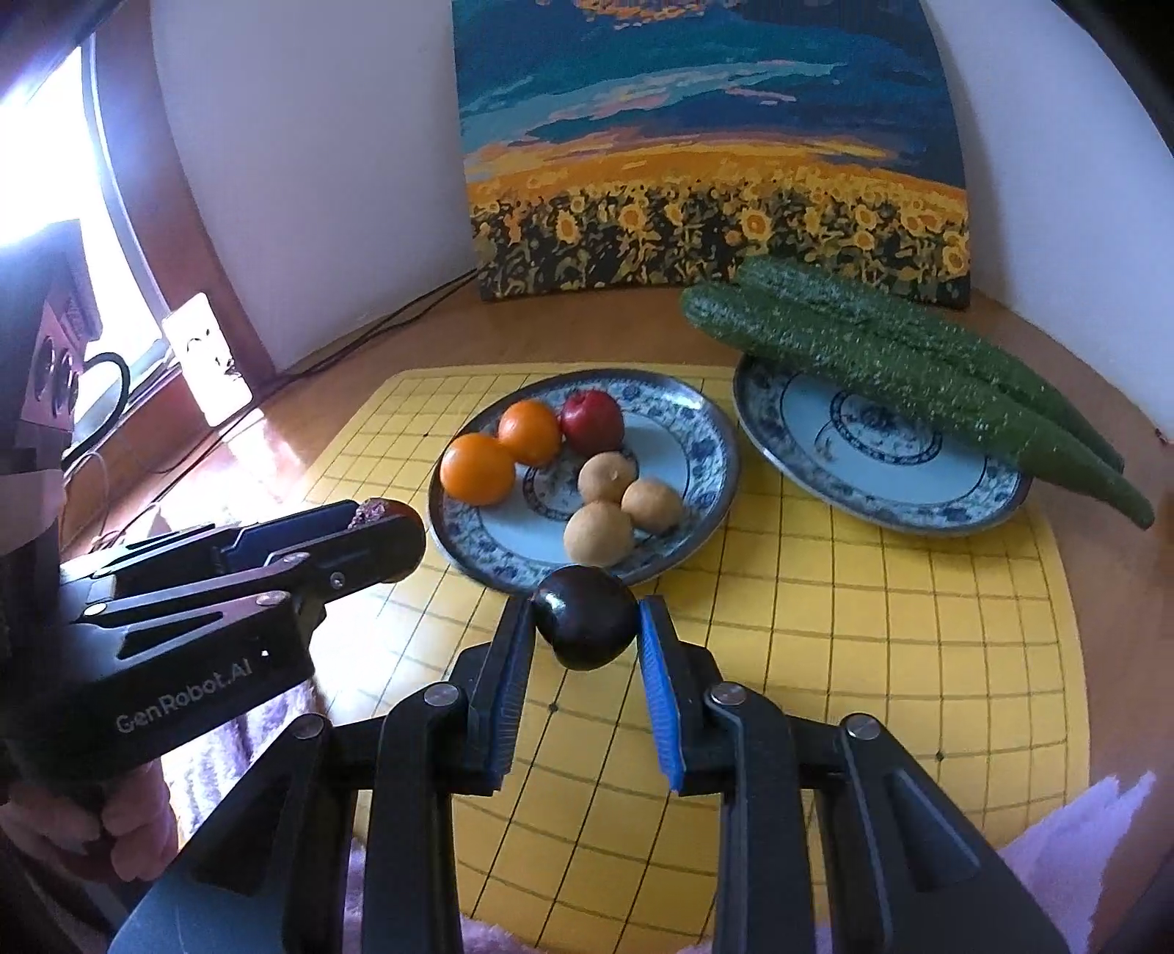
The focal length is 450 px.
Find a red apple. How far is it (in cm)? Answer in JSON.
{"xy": [588, 419], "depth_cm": 20.8}
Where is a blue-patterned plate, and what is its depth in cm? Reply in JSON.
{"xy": [679, 439], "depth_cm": 22.2}
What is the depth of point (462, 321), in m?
0.411
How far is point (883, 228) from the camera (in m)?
0.283
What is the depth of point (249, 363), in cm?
42.3
